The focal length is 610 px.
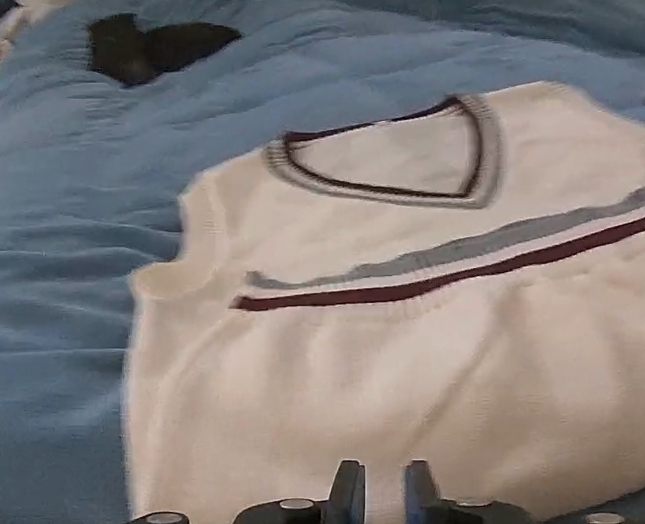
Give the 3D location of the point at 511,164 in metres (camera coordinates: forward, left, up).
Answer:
(0.431, -0.139, 0.075)

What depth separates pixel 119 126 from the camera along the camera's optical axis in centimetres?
74.8

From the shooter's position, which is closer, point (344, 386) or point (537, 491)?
point (537, 491)

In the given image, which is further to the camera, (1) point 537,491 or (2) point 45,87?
(2) point 45,87

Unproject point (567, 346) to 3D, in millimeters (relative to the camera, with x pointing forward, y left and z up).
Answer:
(241, -104, -35)

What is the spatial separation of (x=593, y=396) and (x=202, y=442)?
150mm

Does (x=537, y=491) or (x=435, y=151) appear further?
(x=435, y=151)

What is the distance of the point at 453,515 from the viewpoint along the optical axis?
97 millimetres

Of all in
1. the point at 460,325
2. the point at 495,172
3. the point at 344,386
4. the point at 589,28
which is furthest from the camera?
the point at 589,28

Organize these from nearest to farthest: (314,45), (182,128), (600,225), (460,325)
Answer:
1. (460,325)
2. (600,225)
3. (182,128)
4. (314,45)

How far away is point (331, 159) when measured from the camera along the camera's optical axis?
48.8 centimetres

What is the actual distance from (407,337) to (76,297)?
20.2 cm

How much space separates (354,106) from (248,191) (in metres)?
0.214

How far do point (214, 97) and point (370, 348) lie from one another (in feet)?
2.010

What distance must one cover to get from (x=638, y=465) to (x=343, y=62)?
2.368 ft

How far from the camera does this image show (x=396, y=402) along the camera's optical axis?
216 millimetres

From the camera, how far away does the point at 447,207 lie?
378 mm

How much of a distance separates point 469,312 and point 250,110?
0.500 metres

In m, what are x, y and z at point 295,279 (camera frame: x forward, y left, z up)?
(0.333, 0.015, -0.010)

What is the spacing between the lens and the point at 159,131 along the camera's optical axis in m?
0.664

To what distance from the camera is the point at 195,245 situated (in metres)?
0.395

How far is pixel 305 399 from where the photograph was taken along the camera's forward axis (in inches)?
8.58

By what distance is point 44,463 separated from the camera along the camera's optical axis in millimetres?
185
